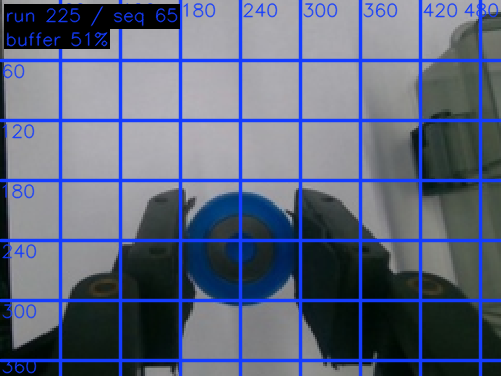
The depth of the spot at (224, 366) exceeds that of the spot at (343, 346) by 74 millimeters.
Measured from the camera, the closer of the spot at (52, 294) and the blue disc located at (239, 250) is the blue disc located at (239, 250).
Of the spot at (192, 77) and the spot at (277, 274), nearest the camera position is the spot at (277, 274).
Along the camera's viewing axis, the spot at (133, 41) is 167 millimeters out.
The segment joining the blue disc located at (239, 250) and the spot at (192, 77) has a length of 100 millimeters.
